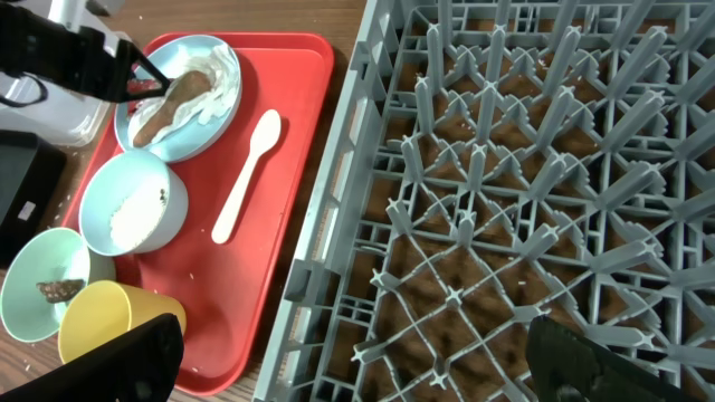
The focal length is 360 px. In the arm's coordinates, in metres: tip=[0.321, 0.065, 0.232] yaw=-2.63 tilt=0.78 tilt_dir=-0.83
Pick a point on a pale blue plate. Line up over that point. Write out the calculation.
Pale blue plate: at (192, 139)
Going straight down, the gripper lands at: (414, 327)
Gap right in the image ≈ -0.261 m
Gap up in the image ≈ 0.215 m
Image right, in the arm's axes = (cos(yaw), sin(yaw)) = (cos(-2.63), sin(-2.63)) = (-0.872, -0.490)
Image up, in the arm's axes = (-sin(yaw), cos(yaw)) = (0.490, -0.872)
Move = gap right × image right + gap up × image up = -0.261 × (-0.872, -0.490) + 0.215 × (0.490, -0.872) = (0.333, -0.060) m
New position = tip + move = (0.321, 0.065) + (0.333, -0.060) = (0.654, 0.005) m
Length of the move = √(0.333² + (-0.060)²) = 0.338 m
Lined up before the move (within 0.02 m)? 0.338 ≥ 0.02, so no
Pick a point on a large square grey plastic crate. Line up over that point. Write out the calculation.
Large square grey plastic crate: at (512, 206)
Going straight down, the gripper lands at: (414, 327)
Gap right in the image ≈ 0.089 m
Gap up in the image ≈ 0.101 m
Image right, in the arm's axes = (cos(yaw), sin(yaw)) = (cos(-2.63), sin(-2.63)) = (-0.872, -0.490)
Image up, in the arm's axes = (-sin(yaw), cos(yaw)) = (0.490, -0.872)
Move = gap right × image right + gap up × image up = 0.089 × (-0.872, -0.490) + 0.101 × (0.490, -0.872) = (-0.028, -0.132) m
New position = tip + move = (0.321, 0.065) + (-0.028, -0.132) = (0.293, -0.067) m
Length of the move = √((-0.028)² + (-0.132)²) = 0.135 m
Lined up before the move (within 0.02 m)? 0.135 ≥ 0.02, so no
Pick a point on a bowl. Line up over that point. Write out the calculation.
Bowl: at (135, 178)
Going straight down, the gripper lands at: (414, 327)
Gap right in the image ≈ -0.317 m
Gap up in the image ≈ 0.162 m
Image right, in the arm's axes = (cos(yaw), sin(yaw)) = (cos(-2.63), sin(-2.63)) = (-0.872, -0.490)
Image up, in the arm's axes = (-sin(yaw), cos(yaw)) = (0.490, -0.872)
Move = gap right × image right + gap up × image up = -0.317 × (-0.872, -0.490) + 0.162 × (0.490, -0.872) = (0.356, 0.014) m
New position = tip + move = (0.321, 0.065) + (0.356, 0.014) = (0.677, 0.079) m
Length of the move = √(0.356² + 0.014²) = 0.356 m
Lined up before the move (within 0.02 m)? 0.356 ≥ 0.02, so no
